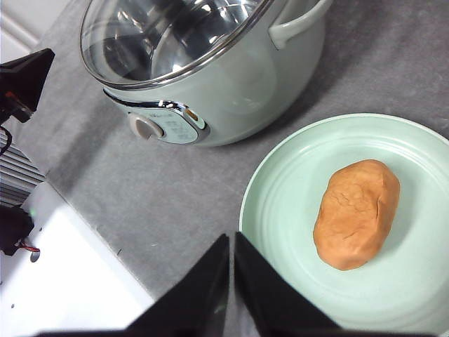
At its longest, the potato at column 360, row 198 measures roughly 88 millimeters.
